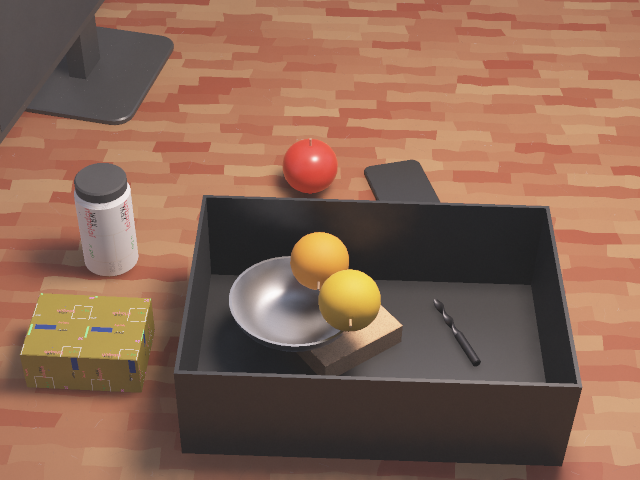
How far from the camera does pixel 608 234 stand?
140.8 cm

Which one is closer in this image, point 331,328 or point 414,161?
point 331,328

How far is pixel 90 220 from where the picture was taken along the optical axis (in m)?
1.275

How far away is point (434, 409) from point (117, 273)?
17.07 inches

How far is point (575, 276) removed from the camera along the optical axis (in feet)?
4.435

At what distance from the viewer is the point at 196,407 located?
3.619 ft

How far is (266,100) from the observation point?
160.6 centimetres

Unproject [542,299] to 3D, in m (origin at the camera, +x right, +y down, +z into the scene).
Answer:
(0.244, 0.065, 1.260)

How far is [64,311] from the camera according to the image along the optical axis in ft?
4.012

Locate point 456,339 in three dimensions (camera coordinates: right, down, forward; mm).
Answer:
(150, 109, 1264)

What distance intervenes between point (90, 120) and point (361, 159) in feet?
1.222

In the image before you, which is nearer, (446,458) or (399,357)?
(446,458)

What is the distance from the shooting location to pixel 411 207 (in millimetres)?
1262

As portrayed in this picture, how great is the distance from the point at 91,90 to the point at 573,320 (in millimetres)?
738

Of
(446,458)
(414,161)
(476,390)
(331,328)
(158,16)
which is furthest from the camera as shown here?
(158,16)

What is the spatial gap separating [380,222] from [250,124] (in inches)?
14.00

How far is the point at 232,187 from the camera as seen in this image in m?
1.463
